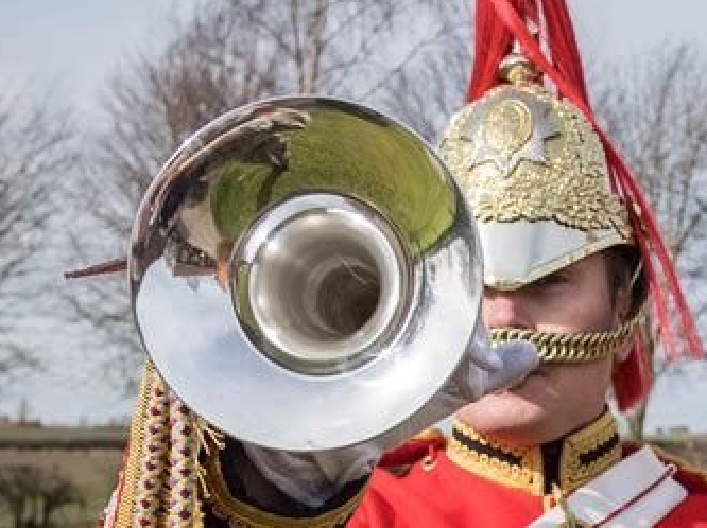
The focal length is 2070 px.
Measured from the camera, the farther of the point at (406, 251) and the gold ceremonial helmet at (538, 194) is the gold ceremonial helmet at (538, 194).
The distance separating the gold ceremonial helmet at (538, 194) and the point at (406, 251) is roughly 0.39 metres.
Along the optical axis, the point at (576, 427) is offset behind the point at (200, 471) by 0.46 metres.
